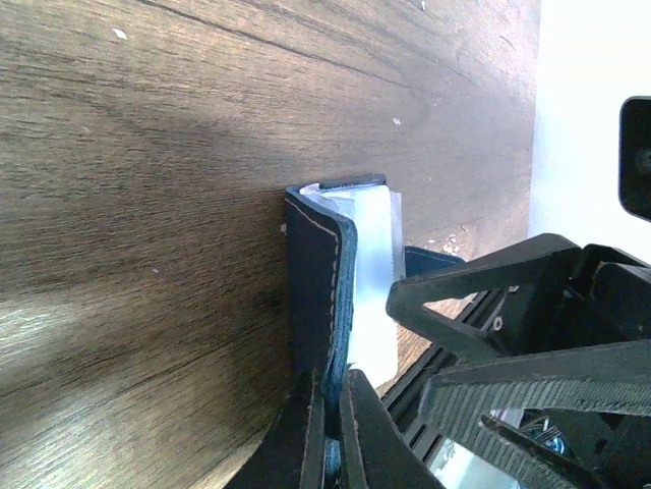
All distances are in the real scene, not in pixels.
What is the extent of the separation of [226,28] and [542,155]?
63.8 cm

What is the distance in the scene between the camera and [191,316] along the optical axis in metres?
0.119

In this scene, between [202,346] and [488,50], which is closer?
[202,346]

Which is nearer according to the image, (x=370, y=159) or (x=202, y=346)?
(x=202, y=346)

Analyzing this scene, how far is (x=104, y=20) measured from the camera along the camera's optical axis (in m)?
0.091

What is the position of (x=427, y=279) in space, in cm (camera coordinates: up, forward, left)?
(-1.2, 15.5, -3.8)

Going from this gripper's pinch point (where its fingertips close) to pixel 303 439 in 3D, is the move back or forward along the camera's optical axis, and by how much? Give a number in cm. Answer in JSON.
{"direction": "back", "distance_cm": 3.4}

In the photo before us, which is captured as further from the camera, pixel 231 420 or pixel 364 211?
pixel 364 211

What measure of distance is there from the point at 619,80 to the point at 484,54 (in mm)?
357

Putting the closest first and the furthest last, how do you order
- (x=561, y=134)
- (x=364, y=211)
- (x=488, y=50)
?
(x=364, y=211) → (x=488, y=50) → (x=561, y=134)

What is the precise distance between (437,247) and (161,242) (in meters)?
0.221

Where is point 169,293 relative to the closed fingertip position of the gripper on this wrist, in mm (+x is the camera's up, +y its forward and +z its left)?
(22, 17, 46)

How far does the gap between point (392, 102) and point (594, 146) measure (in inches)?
20.98

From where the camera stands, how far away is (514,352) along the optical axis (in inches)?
6.74

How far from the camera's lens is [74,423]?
0.308 feet

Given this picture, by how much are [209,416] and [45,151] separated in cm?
8.9

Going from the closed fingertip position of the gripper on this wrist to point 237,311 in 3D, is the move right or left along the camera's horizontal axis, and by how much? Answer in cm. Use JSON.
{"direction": "left", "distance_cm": 3.2}

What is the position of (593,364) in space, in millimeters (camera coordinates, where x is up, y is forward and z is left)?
(-29, 99, -66)

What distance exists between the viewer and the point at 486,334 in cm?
17.8

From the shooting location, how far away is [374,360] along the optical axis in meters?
0.194

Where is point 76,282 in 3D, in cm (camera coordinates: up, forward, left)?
(-0.8, 9.1, 5.9)

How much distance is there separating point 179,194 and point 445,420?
0.312 ft

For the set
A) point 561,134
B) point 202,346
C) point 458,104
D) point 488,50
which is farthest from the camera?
point 561,134

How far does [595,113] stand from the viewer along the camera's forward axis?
58.5 cm

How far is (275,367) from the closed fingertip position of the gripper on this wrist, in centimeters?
6.2

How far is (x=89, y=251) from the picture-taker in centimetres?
9.3

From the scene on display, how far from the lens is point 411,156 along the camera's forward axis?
239 mm
